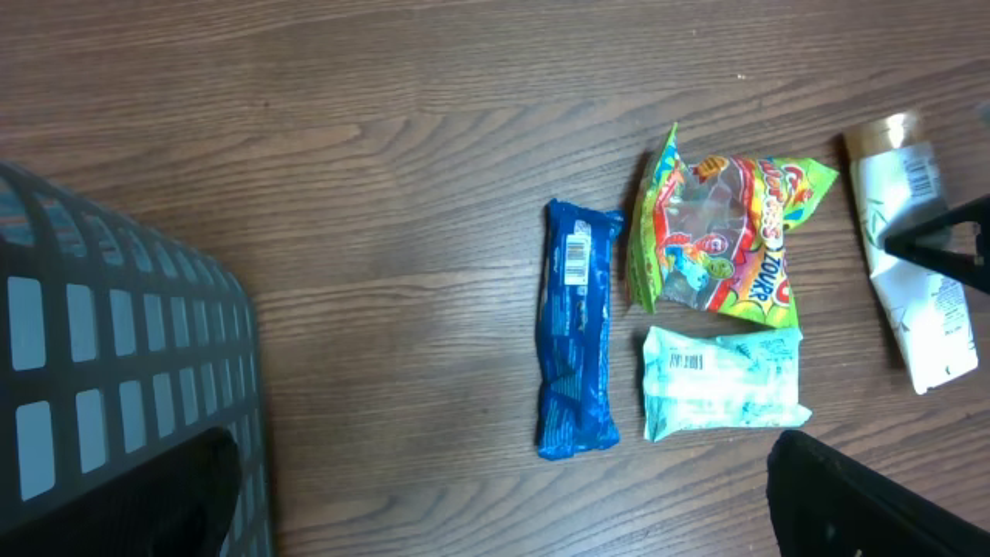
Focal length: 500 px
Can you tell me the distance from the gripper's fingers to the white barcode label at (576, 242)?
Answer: ~28.1 cm
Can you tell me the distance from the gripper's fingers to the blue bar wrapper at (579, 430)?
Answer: ~27.6 cm
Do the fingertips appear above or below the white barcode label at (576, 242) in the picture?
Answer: below
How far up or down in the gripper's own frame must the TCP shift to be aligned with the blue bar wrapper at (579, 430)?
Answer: down 17.9 cm
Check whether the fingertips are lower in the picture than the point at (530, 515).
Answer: no
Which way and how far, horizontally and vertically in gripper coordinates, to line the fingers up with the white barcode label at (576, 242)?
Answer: right 5.7 cm, down 6.3 cm
